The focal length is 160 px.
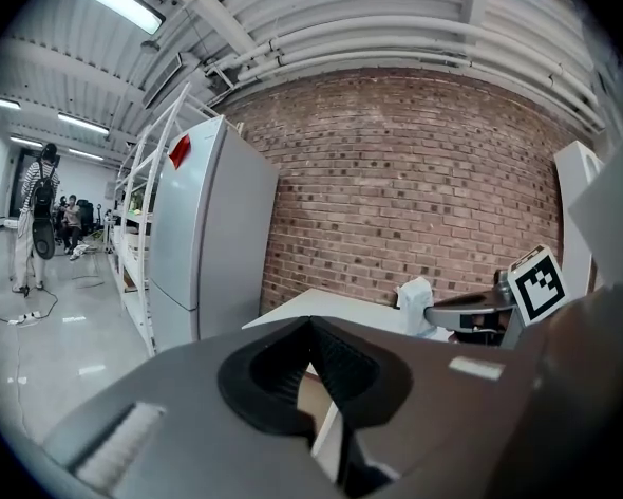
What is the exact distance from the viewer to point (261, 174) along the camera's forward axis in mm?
847

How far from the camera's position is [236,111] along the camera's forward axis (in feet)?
4.32

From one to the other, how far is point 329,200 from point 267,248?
1.821 ft

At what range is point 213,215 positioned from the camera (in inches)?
24.07

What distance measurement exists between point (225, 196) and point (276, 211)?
1.567 feet

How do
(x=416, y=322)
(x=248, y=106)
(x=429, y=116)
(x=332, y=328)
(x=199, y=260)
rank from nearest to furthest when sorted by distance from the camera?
(x=332, y=328)
(x=416, y=322)
(x=199, y=260)
(x=429, y=116)
(x=248, y=106)

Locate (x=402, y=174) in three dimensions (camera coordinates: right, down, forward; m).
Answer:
(0.543, -0.438, 0.812)

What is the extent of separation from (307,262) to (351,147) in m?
0.81

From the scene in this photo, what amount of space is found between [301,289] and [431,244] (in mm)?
834

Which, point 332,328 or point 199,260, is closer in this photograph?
point 332,328

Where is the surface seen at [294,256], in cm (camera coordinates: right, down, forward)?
(-11.6, 4.6, 105.7)

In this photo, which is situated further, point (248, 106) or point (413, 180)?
point (248, 106)

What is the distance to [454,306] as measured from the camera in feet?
0.57

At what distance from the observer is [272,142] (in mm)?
1123

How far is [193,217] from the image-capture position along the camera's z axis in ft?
1.73

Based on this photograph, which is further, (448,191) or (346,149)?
(346,149)

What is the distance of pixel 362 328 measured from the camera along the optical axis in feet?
0.29

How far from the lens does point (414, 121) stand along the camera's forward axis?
757 mm

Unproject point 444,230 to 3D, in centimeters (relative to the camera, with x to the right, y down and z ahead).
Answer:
(74.6, -9.6, 74.2)

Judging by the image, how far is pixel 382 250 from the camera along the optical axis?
2.836ft

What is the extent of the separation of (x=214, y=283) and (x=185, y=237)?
10.07 inches

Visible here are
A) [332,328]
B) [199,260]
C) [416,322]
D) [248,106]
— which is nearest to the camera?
[332,328]

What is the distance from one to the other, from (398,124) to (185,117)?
1.56 m
